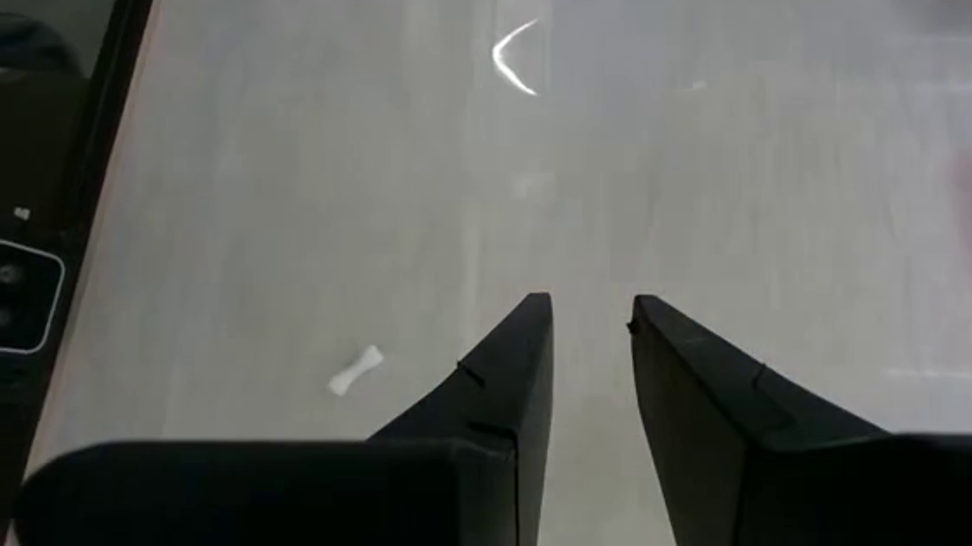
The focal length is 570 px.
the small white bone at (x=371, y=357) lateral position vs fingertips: Left: 88 mm
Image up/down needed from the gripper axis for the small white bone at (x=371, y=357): Down
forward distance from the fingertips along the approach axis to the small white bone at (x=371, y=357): 112 mm
